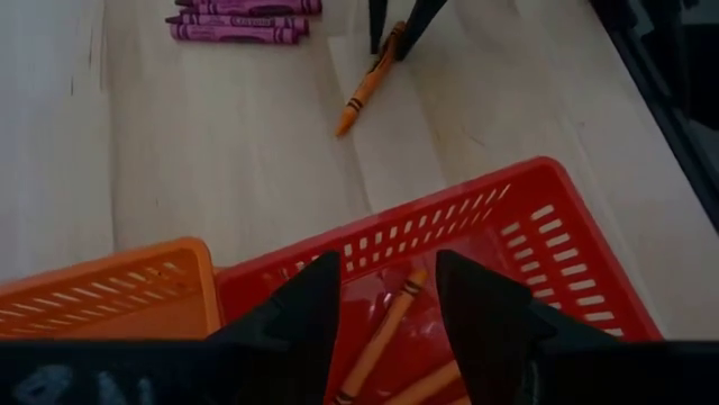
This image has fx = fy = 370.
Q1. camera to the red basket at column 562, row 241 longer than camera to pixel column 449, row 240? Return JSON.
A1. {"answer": false}

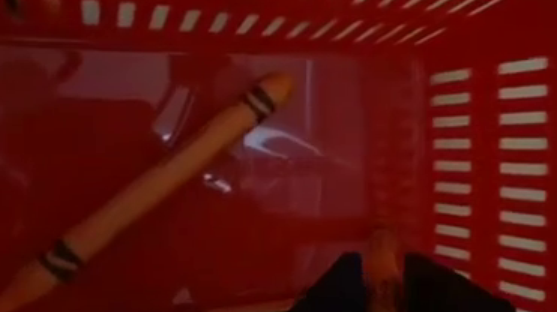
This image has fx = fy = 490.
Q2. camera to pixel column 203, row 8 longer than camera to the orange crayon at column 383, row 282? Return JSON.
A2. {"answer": true}

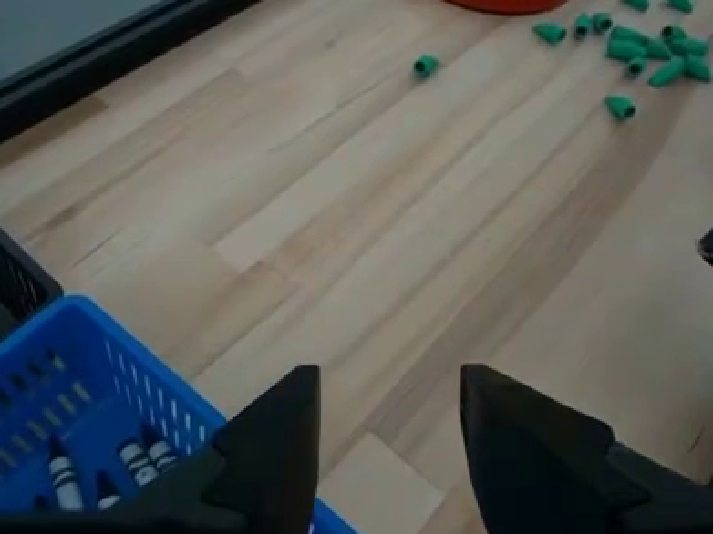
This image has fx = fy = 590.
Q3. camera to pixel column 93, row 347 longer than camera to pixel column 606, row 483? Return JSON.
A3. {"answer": true}

